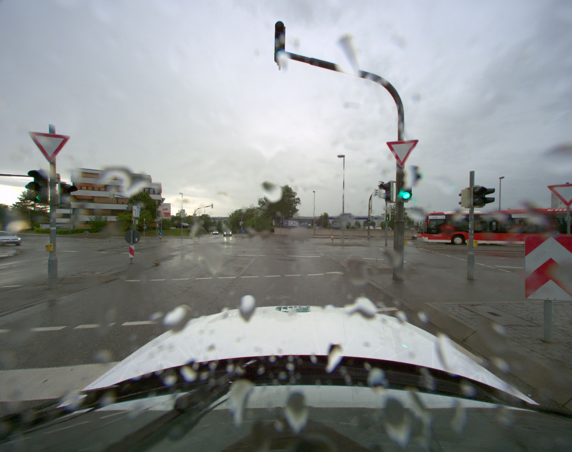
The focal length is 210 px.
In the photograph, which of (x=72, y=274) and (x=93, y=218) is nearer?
(x=72, y=274)

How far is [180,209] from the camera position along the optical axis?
38.2 meters

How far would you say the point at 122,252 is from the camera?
8.48 m

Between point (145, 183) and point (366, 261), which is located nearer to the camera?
point (366, 261)

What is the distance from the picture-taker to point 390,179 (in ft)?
20.6

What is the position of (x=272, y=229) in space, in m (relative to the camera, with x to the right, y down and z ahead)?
(-4.31, 1.11, 52.72)

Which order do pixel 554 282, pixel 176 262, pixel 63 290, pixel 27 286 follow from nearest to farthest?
pixel 63 290 < pixel 27 286 < pixel 554 282 < pixel 176 262

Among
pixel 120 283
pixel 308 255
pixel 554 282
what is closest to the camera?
pixel 554 282

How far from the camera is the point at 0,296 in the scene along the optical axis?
499 centimetres

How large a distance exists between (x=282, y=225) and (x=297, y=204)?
22.7 ft

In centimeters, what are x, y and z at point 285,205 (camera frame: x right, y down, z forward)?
(-96, -440, 4867)

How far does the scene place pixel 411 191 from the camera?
6078 mm

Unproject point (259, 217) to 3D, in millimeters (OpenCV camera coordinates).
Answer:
(-10497, -2437, 73069)

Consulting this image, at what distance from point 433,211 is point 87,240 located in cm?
4384

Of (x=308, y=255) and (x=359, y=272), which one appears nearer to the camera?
(x=359, y=272)

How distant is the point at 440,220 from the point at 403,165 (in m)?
17.0

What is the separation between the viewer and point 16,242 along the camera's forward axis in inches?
837

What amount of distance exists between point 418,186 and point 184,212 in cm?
4006

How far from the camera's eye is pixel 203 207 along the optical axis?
42.0 metres

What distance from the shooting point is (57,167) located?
5691 millimetres

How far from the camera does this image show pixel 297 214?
50.1 meters

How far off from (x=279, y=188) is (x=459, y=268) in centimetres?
4297

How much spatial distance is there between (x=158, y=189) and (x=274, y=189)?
36.1 meters
